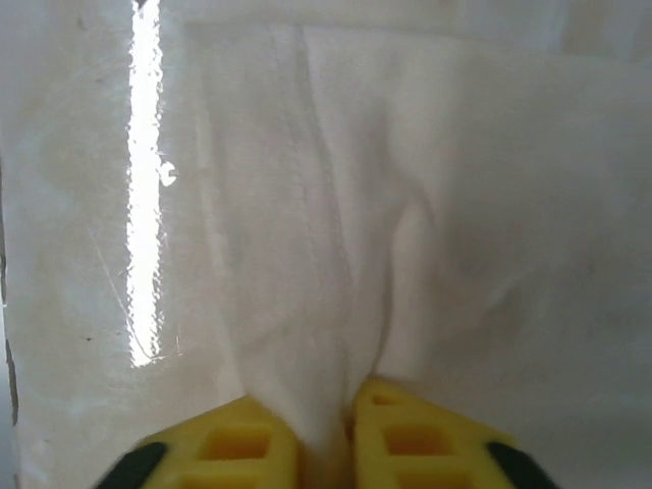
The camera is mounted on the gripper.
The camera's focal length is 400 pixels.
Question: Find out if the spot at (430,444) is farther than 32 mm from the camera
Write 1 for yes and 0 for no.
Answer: 1

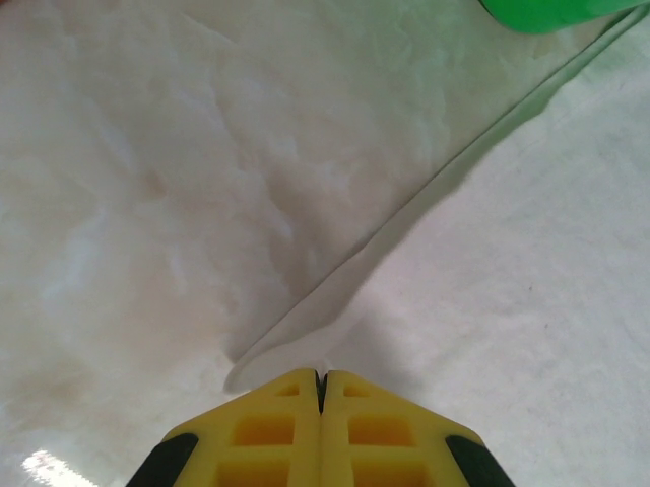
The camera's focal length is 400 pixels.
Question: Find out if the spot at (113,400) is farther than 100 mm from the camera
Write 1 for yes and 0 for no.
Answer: 1

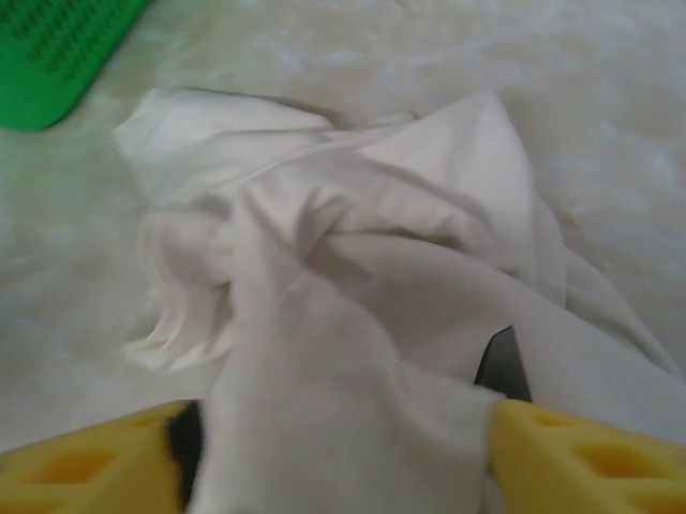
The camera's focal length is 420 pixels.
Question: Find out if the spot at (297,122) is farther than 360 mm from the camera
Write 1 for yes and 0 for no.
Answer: 0

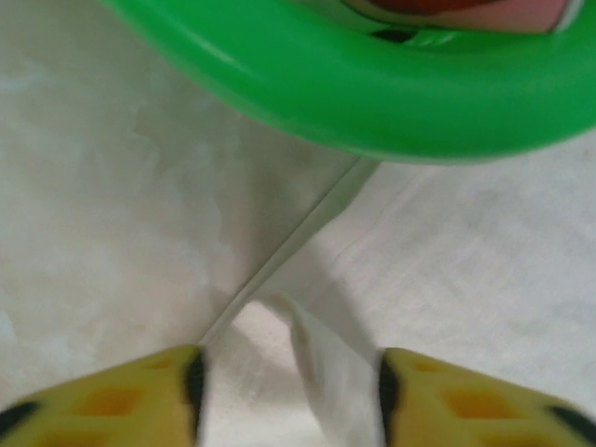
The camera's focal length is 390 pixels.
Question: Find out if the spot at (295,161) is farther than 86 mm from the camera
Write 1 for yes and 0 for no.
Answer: 1

